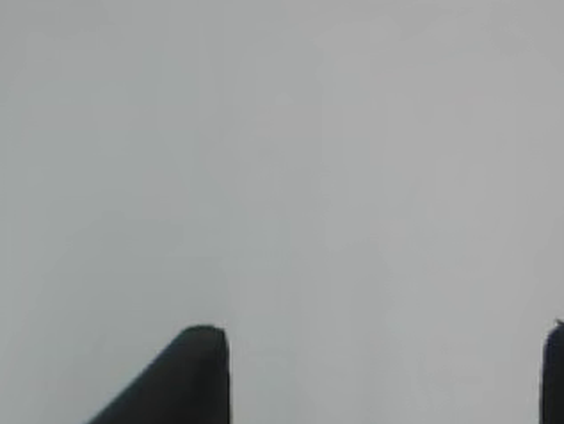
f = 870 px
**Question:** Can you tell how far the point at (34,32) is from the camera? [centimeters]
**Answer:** 48.0

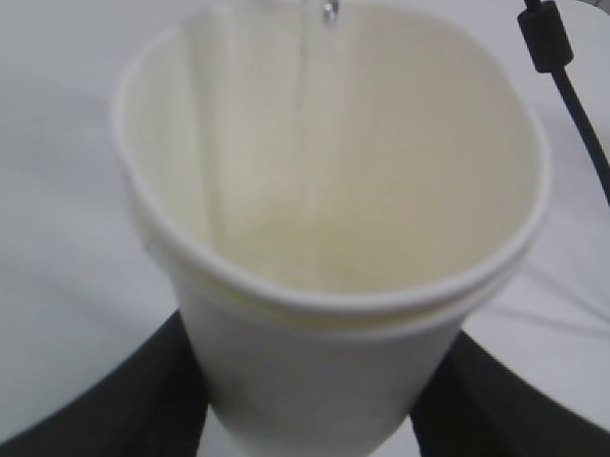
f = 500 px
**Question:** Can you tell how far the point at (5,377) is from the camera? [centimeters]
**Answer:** 20.0

